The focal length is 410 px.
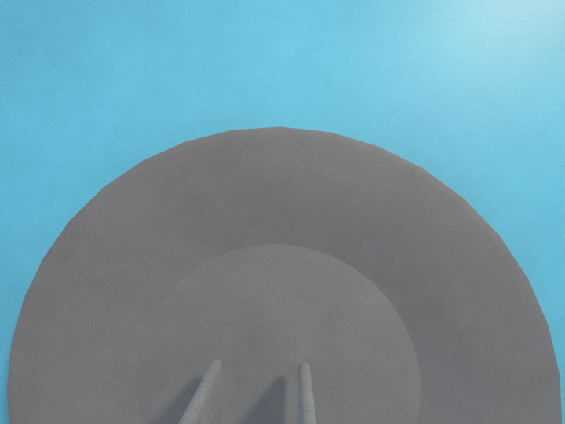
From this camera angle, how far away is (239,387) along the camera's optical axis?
0.155 m

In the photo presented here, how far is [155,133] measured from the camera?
6.30 inches

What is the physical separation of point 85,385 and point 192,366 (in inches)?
1.55

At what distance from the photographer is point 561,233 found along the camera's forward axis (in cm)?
15.0

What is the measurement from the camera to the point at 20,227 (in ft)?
0.540

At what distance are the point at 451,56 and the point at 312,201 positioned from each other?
0.075 m

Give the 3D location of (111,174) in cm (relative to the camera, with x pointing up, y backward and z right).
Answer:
(1.5, -16.2, -6.7)

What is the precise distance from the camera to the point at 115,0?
160 mm

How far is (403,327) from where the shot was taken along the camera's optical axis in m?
0.151

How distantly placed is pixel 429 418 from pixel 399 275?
5.4 centimetres

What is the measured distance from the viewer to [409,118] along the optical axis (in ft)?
0.502

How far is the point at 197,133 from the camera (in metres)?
0.159

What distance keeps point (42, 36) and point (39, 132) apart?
0.038m

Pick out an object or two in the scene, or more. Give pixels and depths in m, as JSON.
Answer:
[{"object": "plate", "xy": [281, 295], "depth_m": 0.154}]

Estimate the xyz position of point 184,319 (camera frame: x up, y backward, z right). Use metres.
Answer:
(-0.041, -0.156, -0.037)
